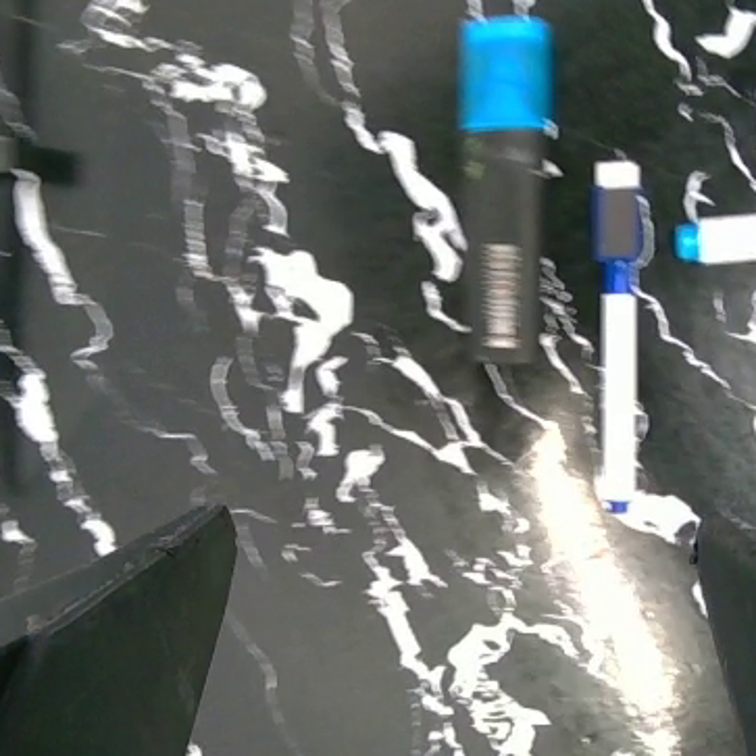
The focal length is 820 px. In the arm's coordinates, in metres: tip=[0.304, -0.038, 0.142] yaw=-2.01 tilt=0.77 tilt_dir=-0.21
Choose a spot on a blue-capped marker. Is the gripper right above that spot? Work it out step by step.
Blue-capped marker: pixel (502, 51)
Going straight down, the gripper lands at: (554, 436)
Error right in the picture ≈ -0.016 m
Error up in the picture ≈ 0.121 m
Picture right, in the arm's axes = (cos(yaw), sin(yaw)) = (cos(-2.01), sin(-2.01)) = (-0.425, -0.905)
Picture up, in the arm's axes = (-sin(yaw), cos(yaw)) = (0.905, -0.425)
Move = error right · picture right + error up · picture up = -0.016 · (-0.425, -0.905) + 0.121 · (0.905, -0.425) = (0.116, -0.037) m
Target = tip + move = (0.304, -0.038) + (0.116, -0.037) = (0.420, -0.075) m
Length of the move = √(0.116² + (-0.037)²) = 0.122 m
Lined up (within 0.02 m)? 0.122 ≥ 0.02, so no
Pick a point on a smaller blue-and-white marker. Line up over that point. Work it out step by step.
Smaller blue-and-white marker: pixel (619, 196)
Going straight down, the gripper lands at: (554, 436)
Error right in the picture ≈ 0.020 m
Error up in the picture ≈ 0.077 m
Picture right, in the arm's axes = (cos(yaw), sin(yaw)) = (cos(-2.01), sin(-2.01)) = (-0.425, -0.905)
Picture up, in the arm's axes = (-sin(yaw), cos(yaw)) = (0.905, -0.425)
Move = error right · picture right + error up · picture up = 0.020 · (-0.425, -0.905) + 0.077 · (0.905, -0.425) = (0.061, -0.051) m
Target = tip + move = (0.304, -0.038) + (0.061, -0.051) = (0.365, -0.089) m
Length of the move = √(0.061² + (-0.051)²) = 0.080 m
Lined up already (within 0.02 m)? 0.080 ≥ 0.02, so no
